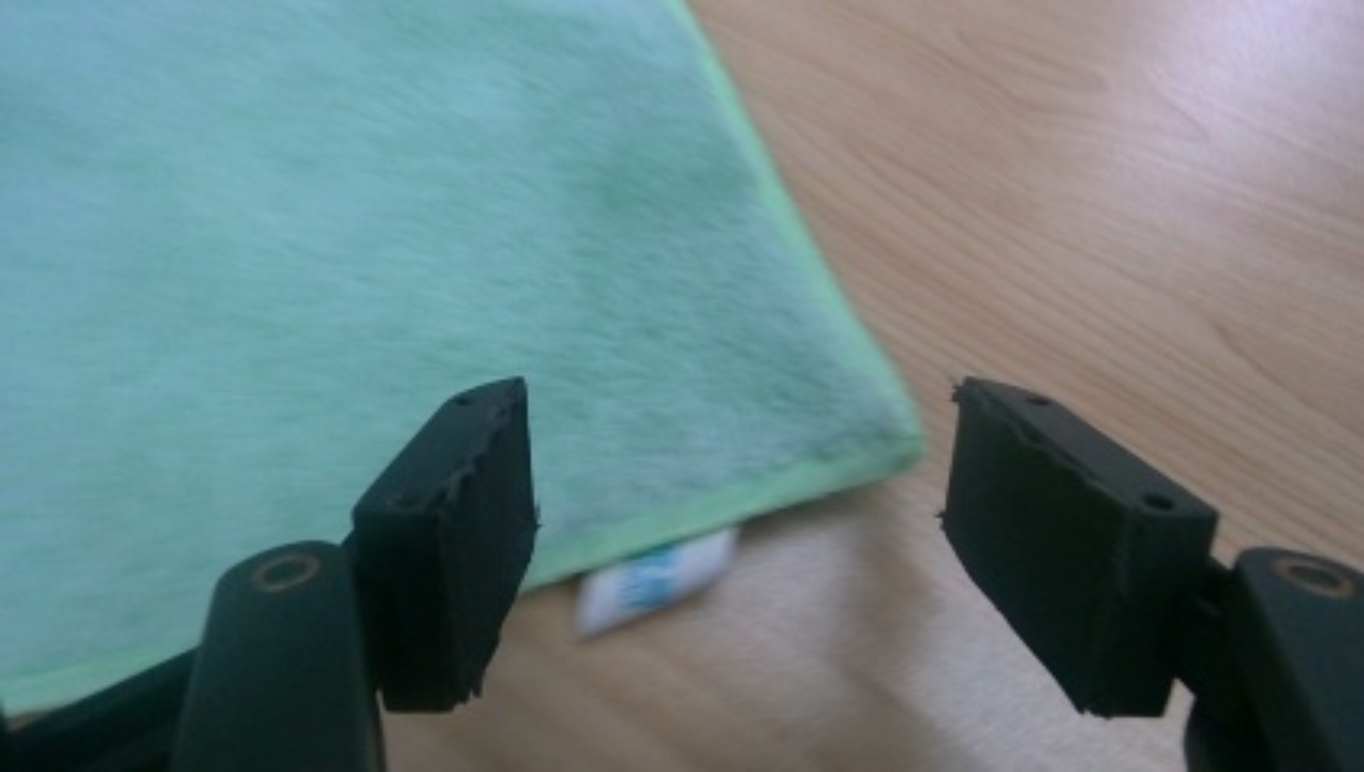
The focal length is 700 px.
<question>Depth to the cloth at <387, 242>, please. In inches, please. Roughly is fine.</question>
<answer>The depth is 6 inches.</answer>
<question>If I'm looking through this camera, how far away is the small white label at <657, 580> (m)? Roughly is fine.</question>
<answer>Approximately 0.12 metres.</answer>
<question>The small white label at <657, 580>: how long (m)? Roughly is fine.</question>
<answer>Roughly 0.03 metres.</answer>
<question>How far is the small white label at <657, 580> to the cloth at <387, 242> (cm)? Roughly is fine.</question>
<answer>Straight line: 9 centimetres.</answer>
